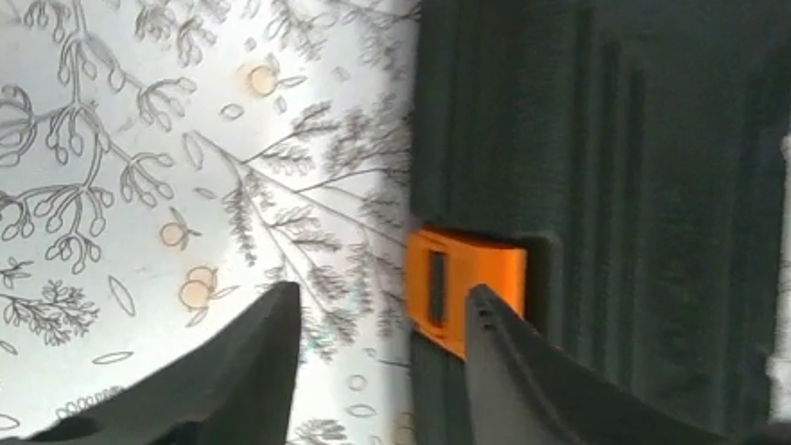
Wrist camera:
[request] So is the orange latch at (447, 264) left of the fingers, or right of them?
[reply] right
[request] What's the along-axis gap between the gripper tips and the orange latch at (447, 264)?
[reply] 1.8 in
